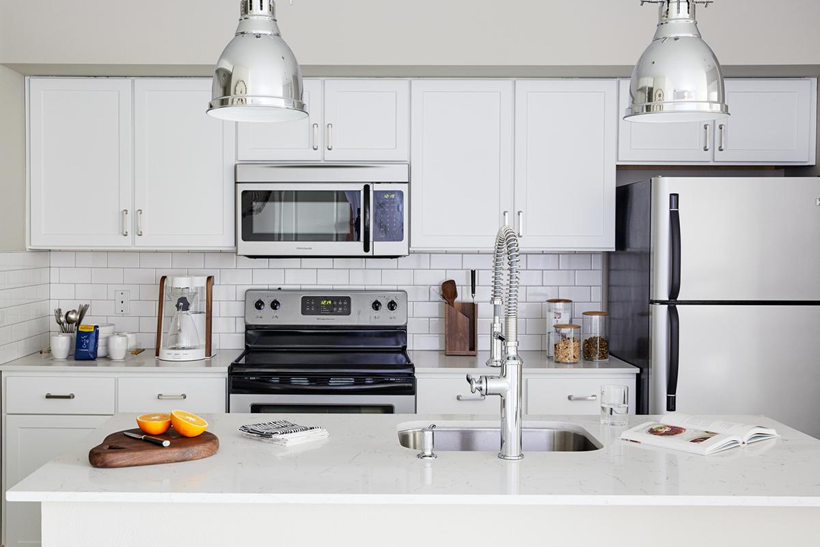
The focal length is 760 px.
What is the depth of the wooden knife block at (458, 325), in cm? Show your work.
Endpoints: (460, 301), (460, 355)
Actual size ≈ 28.3 cm
Size in pixels = 355 - 301 = 54 px
Distance from the camera = focal length * actual size / size in pixels = 760 * 28.3 / 54 = 398.3 cm
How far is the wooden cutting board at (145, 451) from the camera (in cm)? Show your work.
Endpoints: (88, 451), (219, 441)
Actual size ≈ 34.1 cm
Size in pixels = sqrt((219 - 88)^2 + (451 - 441)^2) = 131 px
Distance from the camera = focal length * actual size / size in pixels = 760 * 34.1 / 131 = 197.8 cm
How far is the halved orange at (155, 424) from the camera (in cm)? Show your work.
Endpoints: (137, 424), (171, 424)
Actual size ≈ 9.4 cm
Size in pixels = 171 - 137 = 34 px
Distance from the camera = focal length * actual size / size in pixels = 760 * 9.4 / 34 = 210.1 cm
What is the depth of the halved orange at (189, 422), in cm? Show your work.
Endpoints: (169, 415), (207, 428)
Actual size ≈ 11.0 cm
Size in pixels = sqrt((207 - 169)^2 + (428 - 415)^2) = 40 px
Distance from the camera = focal length * actual size / size in pixels = 760 * 11.0 / 40 = 209.0 cm
